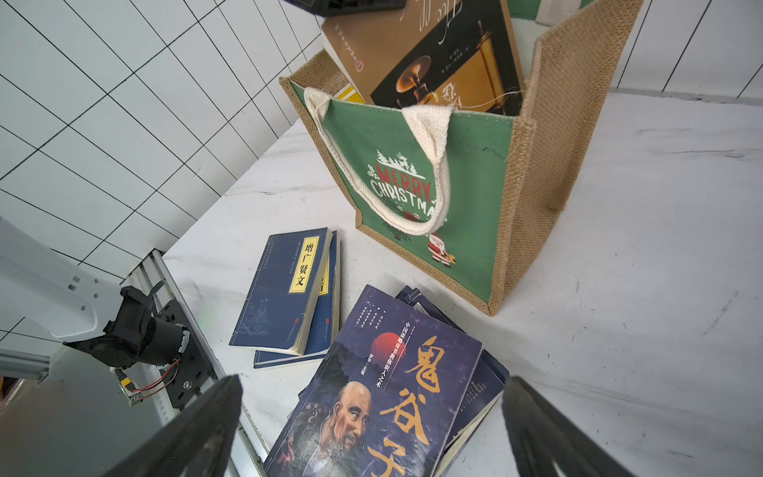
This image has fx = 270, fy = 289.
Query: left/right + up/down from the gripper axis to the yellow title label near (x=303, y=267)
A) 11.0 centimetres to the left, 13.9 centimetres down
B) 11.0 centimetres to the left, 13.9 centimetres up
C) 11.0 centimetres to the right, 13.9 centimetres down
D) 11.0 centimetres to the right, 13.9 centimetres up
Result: A)
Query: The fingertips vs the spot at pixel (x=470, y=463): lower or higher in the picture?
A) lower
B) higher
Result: B)
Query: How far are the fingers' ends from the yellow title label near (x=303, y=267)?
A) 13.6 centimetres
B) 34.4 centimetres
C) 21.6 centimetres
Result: B)
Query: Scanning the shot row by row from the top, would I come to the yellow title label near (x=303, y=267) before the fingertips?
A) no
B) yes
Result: B)
